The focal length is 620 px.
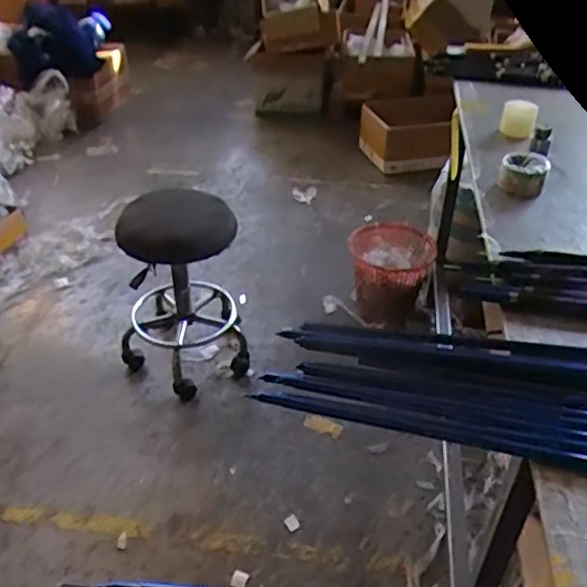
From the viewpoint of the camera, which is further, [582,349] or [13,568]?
[13,568]

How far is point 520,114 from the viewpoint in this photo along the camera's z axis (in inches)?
52.40

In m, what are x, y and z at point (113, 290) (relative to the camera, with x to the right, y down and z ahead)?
(-0.613, -0.009, 2.102)

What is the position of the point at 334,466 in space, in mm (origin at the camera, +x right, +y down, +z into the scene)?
(106, 451, 1610)

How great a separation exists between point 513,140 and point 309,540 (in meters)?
1.013

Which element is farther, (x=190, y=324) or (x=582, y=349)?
(x=190, y=324)

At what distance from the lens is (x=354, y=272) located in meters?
2.067

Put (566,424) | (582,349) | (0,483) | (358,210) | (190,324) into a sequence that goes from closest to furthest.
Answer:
(566,424) < (582,349) < (0,483) < (190,324) < (358,210)

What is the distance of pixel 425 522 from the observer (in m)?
1.462

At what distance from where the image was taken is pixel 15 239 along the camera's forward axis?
90.83 inches

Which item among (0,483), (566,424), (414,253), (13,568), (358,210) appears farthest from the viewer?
(358,210)

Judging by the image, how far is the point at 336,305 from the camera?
2079mm

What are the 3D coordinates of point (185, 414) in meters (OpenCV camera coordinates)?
(-0.304, 0.341, 1.742)

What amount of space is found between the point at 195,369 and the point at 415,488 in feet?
2.368

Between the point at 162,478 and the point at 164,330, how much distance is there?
0.576 metres

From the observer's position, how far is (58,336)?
1.982 m

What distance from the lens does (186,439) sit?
1.674 meters

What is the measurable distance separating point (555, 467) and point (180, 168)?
2322 millimetres

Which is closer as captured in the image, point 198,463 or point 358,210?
point 198,463

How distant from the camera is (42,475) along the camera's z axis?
1.573 m

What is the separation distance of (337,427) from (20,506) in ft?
2.714

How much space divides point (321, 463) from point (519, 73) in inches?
46.04

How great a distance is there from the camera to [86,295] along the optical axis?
2109 mm
